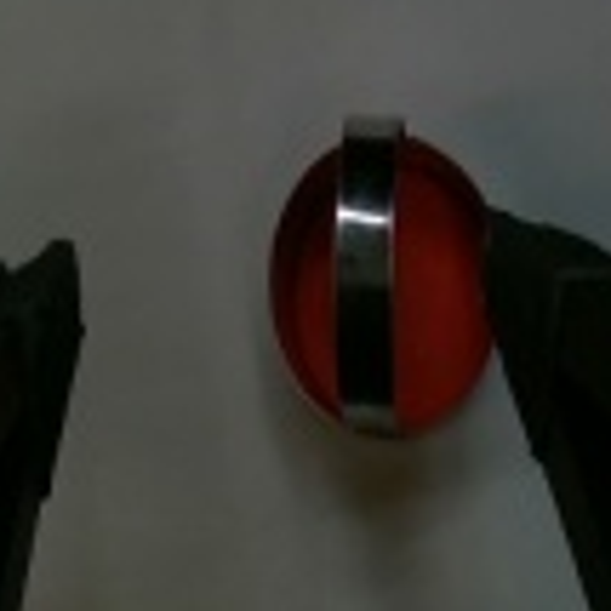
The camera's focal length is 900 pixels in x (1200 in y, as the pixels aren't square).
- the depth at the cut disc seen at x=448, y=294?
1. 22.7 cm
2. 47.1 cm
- 1
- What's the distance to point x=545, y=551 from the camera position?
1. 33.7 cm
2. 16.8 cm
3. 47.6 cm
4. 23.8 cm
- 4
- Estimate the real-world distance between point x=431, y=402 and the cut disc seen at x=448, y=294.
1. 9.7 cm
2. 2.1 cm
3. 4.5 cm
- 2
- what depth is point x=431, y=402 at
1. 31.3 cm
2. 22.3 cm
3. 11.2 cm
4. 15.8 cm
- 2
